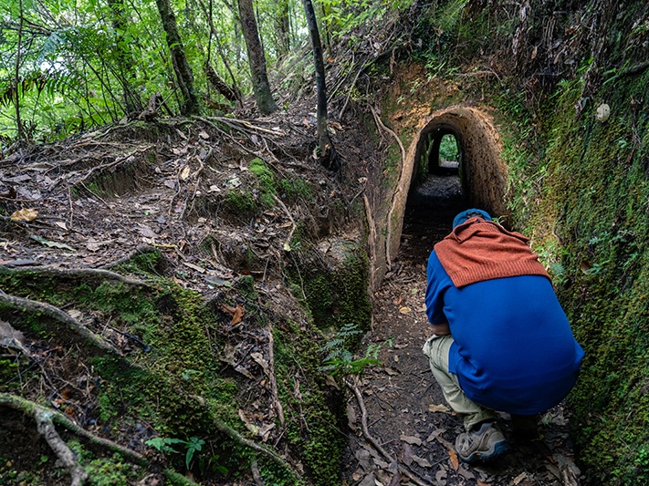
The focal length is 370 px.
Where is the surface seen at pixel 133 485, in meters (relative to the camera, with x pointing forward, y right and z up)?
(1.77, -0.89, -1.14)

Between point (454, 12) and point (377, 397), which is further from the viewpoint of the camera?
point (454, 12)

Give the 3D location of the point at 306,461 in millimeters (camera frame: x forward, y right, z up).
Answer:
(2694, -130, -1576)

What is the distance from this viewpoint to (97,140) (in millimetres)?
4181

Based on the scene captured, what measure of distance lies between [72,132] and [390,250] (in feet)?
16.7

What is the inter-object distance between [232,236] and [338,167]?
289cm

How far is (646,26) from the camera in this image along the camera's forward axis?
133 inches

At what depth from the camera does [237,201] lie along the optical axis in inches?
168

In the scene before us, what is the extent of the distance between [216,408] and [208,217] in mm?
2095

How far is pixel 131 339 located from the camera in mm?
2288

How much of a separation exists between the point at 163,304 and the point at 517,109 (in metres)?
5.53

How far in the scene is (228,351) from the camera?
9.07 feet

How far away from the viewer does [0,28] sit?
221 inches

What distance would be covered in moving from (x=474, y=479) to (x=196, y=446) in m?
2.41

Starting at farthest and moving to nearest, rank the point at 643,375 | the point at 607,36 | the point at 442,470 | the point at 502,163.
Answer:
the point at 502,163, the point at 607,36, the point at 442,470, the point at 643,375

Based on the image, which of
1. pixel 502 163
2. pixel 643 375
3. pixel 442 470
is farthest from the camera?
pixel 502 163

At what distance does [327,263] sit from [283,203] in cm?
96

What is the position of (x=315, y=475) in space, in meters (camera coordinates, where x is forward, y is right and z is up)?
(2.73, -0.07, -1.70)

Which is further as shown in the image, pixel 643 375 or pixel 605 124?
pixel 605 124

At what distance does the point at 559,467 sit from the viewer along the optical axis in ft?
9.98

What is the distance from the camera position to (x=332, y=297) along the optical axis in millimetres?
4745

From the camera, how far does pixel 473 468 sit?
10.7ft

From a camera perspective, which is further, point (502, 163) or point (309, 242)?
point (502, 163)
